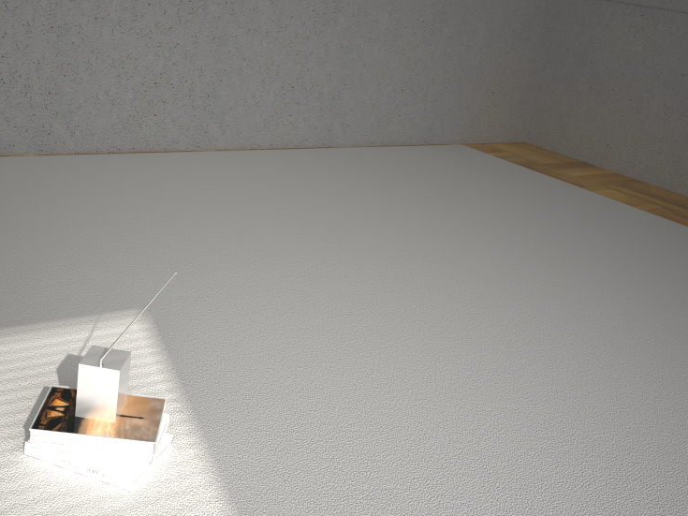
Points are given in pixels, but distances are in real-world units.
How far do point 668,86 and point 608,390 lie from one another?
342 cm

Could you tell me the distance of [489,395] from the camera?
7.92 feet

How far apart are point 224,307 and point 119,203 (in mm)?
1042

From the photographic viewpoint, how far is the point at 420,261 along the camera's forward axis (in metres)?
3.38

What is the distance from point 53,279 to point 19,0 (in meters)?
1.65

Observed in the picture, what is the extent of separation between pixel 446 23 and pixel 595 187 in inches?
55.0

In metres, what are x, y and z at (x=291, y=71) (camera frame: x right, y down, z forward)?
(-0.30, -1.07, 4.69)

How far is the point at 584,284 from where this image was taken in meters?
3.46

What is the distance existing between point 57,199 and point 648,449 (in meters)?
2.39

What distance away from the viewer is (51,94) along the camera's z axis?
386 cm

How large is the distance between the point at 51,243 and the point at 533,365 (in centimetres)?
171

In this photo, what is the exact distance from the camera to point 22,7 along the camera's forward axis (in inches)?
143

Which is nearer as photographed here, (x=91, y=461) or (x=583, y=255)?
(x=91, y=461)

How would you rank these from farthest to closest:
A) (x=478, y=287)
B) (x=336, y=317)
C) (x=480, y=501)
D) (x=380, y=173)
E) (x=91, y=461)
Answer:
(x=380, y=173) > (x=478, y=287) > (x=336, y=317) > (x=480, y=501) > (x=91, y=461)

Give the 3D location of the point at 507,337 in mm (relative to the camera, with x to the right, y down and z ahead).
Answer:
(547, 265, 2820)

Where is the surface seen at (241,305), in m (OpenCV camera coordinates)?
(-0.34, 0.16, 2.70)

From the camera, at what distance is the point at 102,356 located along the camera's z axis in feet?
5.72

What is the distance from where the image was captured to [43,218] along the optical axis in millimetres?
3138

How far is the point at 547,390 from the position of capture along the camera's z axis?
8.21ft

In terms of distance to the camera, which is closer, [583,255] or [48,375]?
[48,375]

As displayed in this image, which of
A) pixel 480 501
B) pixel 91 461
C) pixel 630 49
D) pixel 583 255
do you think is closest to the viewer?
pixel 91 461

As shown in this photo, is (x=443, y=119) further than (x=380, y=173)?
Yes

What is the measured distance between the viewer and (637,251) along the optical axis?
403cm
